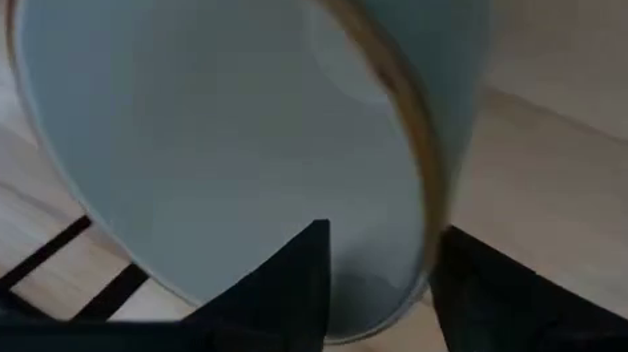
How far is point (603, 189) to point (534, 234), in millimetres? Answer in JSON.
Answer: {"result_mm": 37}
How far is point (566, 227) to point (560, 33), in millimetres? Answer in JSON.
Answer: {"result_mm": 86}
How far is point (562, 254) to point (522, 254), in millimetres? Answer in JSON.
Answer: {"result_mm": 18}
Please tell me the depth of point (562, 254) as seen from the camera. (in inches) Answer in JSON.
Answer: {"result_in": 7.5}
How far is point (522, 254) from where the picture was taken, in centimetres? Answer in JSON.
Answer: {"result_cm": 20.0}
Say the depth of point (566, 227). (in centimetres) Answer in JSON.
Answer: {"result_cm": 18.2}
